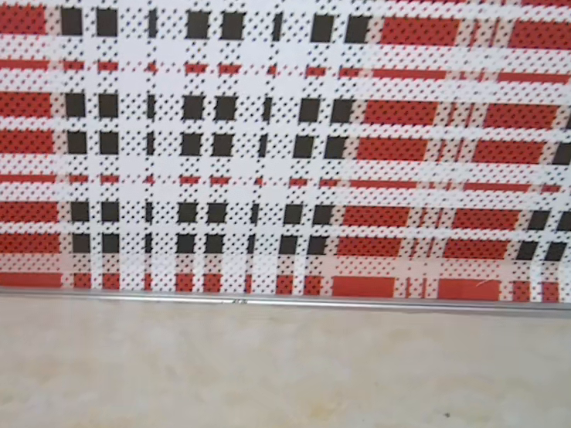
> the point at <191, 416> or the point at <422, 184> nearer to camera
point at <191, 416>
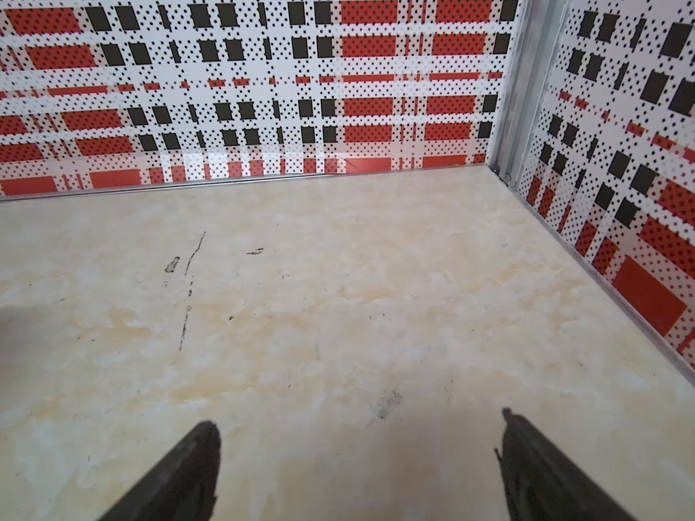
> the point at <20, 461> or the point at <232, 226> nearer to camera
point at <20, 461>
